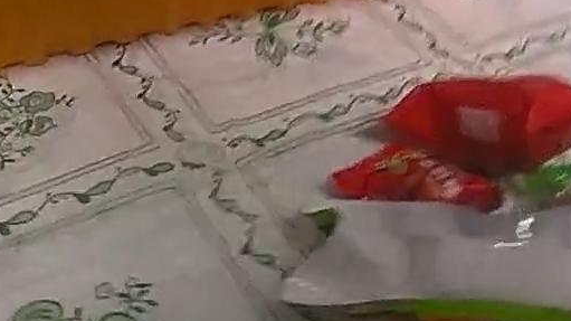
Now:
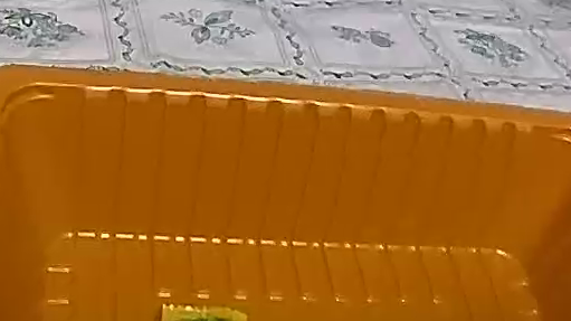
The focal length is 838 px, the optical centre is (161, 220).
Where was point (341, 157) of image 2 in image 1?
out of view
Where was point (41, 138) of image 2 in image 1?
out of view
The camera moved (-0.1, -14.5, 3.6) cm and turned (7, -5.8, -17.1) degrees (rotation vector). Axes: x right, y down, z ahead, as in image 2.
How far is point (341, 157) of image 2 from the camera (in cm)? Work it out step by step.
In image 1: out of view, so can't triangulate
Depth: about 33.3 cm
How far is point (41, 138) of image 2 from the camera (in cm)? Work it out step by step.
In image 1: out of view, so can't triangulate
Depth: about 31.7 cm
